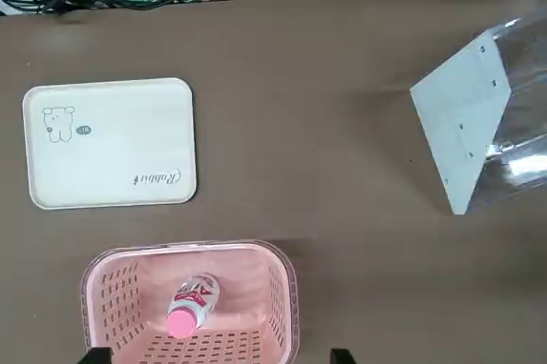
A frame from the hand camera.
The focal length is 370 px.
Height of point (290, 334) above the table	17cm
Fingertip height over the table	52cm
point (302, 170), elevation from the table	0cm
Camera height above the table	67cm
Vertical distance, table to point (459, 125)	10cm
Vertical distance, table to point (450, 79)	12cm
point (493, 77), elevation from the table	20cm
